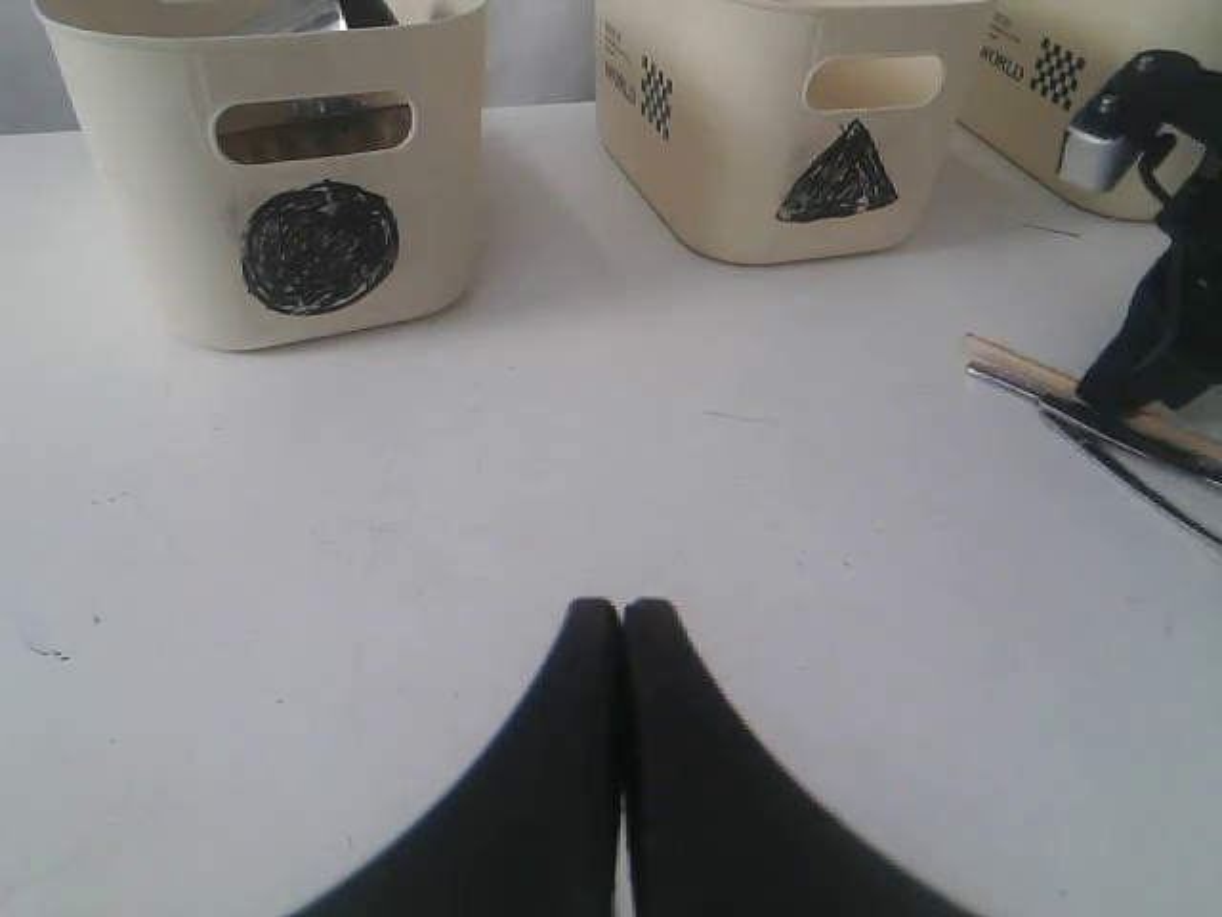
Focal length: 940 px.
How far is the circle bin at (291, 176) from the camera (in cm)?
37.3
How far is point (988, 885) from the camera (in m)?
0.25
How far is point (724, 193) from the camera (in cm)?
49.3
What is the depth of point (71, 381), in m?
0.40
